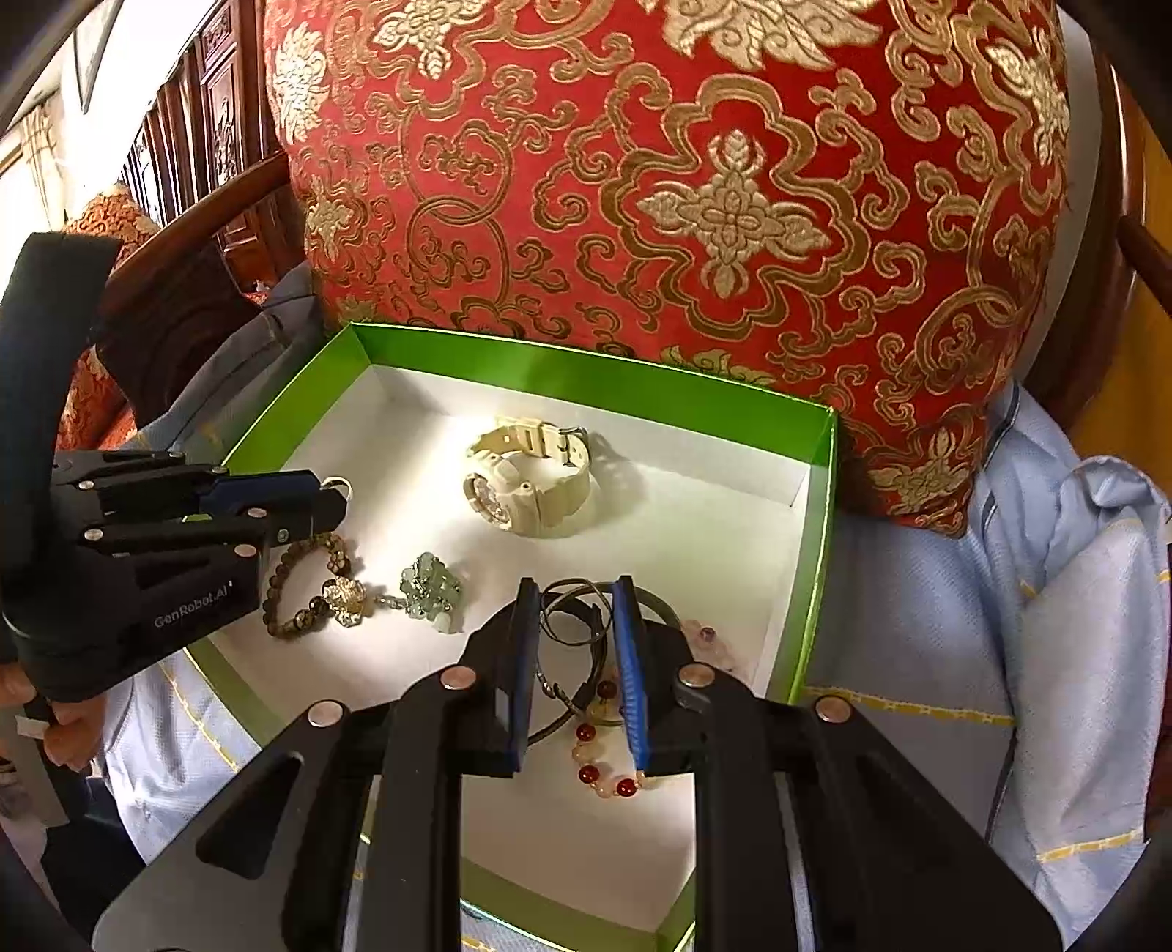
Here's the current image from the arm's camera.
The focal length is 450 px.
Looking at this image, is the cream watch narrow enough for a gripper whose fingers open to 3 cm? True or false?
False.
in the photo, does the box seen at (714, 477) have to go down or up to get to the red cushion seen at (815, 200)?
Up.
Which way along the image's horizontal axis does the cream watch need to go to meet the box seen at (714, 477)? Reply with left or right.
Right.
